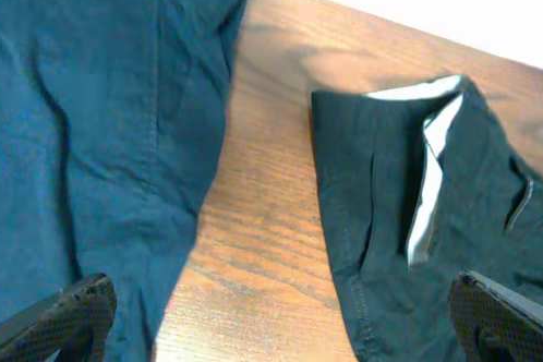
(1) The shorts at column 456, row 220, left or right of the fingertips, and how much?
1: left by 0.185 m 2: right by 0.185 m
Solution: 2
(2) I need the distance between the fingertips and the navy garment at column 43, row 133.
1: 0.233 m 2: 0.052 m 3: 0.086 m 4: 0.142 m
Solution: 1
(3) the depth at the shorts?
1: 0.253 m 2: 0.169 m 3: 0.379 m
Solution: 3
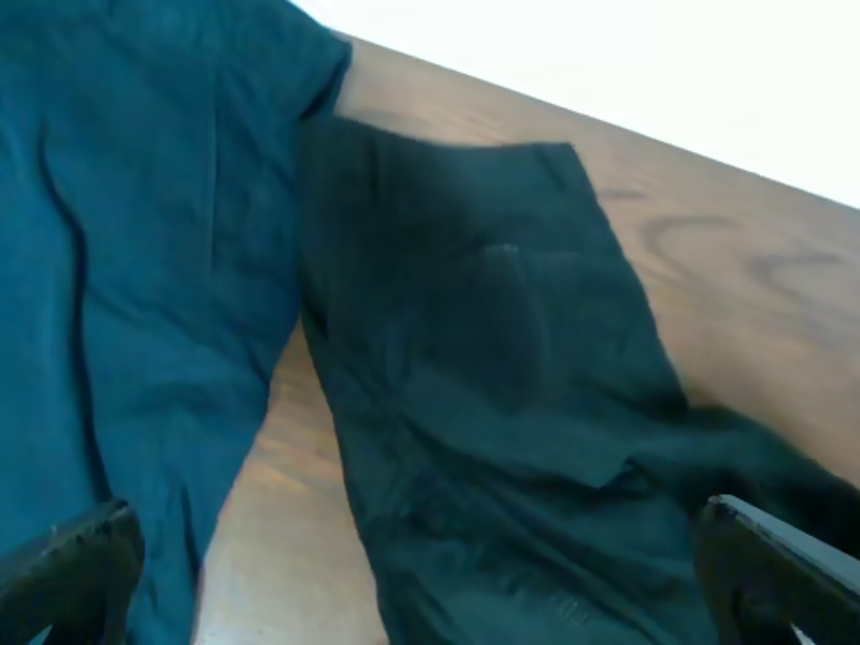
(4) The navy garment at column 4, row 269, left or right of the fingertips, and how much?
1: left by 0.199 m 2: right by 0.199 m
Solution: 1
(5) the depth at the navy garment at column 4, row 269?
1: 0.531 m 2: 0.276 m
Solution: 2
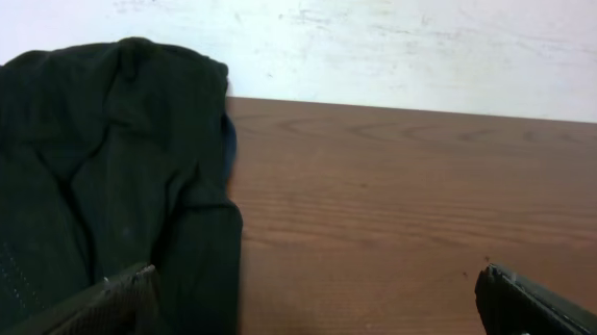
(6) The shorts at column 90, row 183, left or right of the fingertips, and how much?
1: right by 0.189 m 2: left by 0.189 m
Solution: 2
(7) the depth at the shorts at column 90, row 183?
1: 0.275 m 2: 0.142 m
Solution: 1
